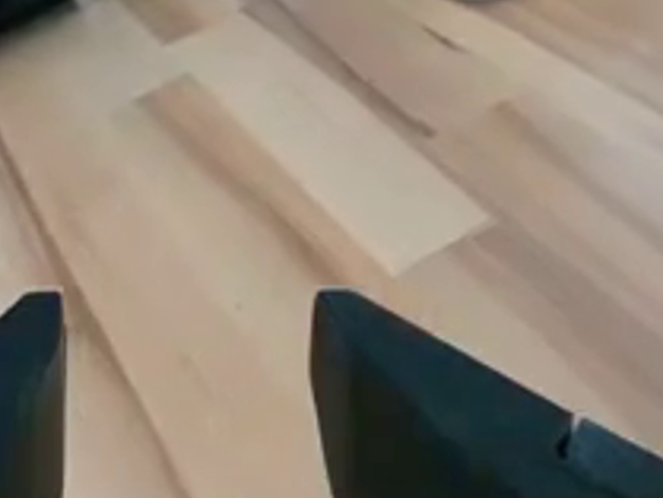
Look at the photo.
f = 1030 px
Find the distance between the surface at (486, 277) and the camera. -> The z-distance from the camera to the surface at (486, 277) is 34.9 cm.
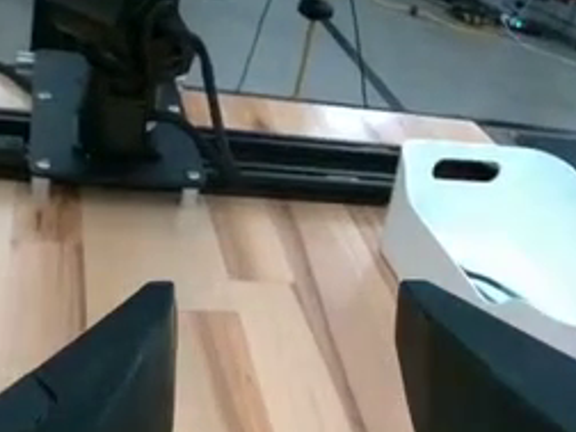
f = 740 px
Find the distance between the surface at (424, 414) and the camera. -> The z-distance from the camera to the surface at (424, 414) is 10.0 cm.
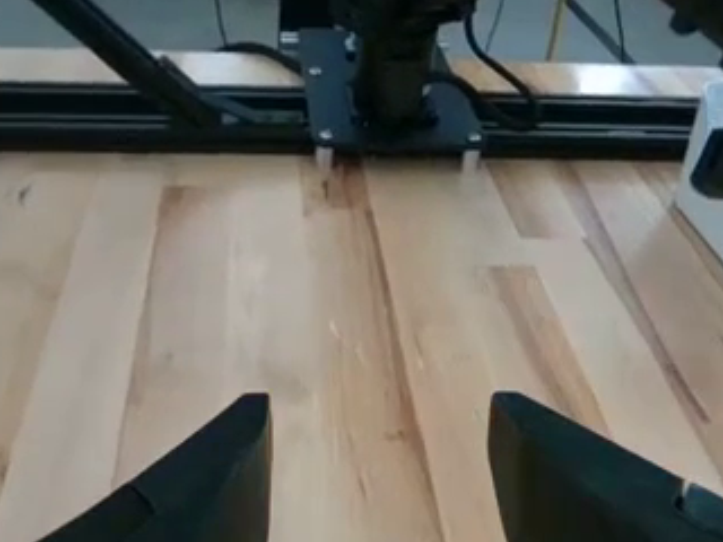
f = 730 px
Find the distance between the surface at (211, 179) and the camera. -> The z-distance from the camera to the surface at (211, 179) is 49.9 cm.
